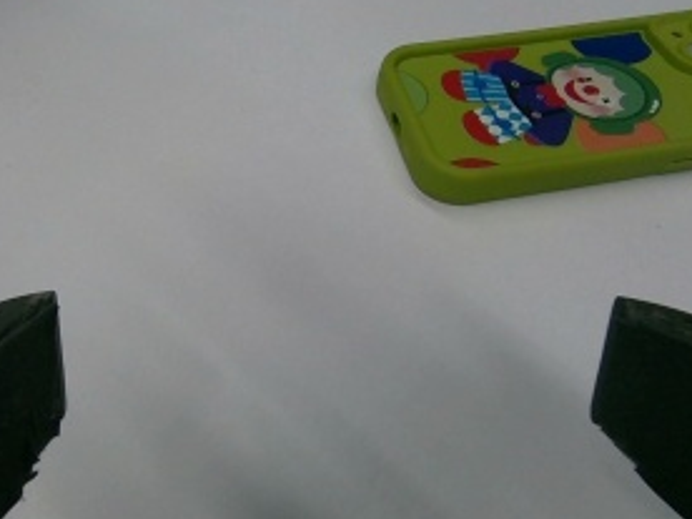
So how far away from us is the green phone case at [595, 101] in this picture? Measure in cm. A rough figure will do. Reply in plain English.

Looking through the camera, the green phone case at [595, 101] is about 21 cm away.

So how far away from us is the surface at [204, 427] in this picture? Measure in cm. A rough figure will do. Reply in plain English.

Looking through the camera, the surface at [204, 427] is about 14 cm away.

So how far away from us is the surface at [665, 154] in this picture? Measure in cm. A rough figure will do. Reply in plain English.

Looking through the camera, the surface at [665, 154] is about 20 cm away.

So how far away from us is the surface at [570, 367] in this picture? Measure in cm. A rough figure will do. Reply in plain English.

Looking through the camera, the surface at [570, 367] is about 16 cm away.

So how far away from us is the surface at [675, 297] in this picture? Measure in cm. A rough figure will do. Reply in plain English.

Looking through the camera, the surface at [675, 297] is about 17 cm away.

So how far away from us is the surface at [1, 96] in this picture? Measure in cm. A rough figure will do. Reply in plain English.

Looking through the camera, the surface at [1, 96] is about 21 cm away.

